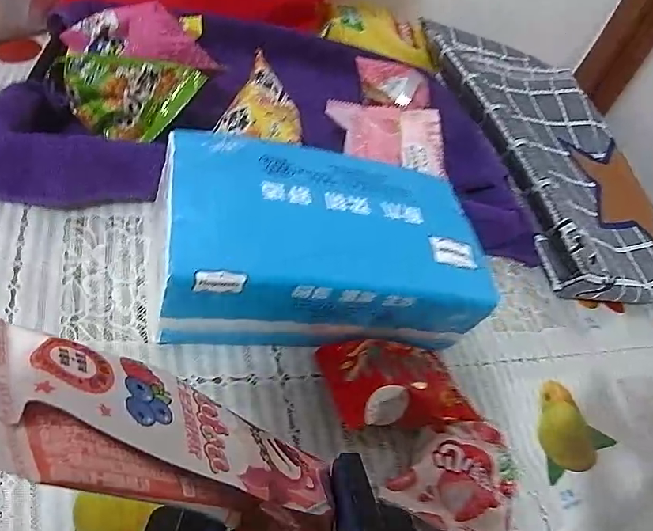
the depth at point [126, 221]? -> 238mm
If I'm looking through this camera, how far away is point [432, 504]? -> 184mm
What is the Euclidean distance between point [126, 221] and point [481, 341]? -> 214mm
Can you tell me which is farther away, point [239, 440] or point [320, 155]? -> Point [320, 155]
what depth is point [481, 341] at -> 283mm
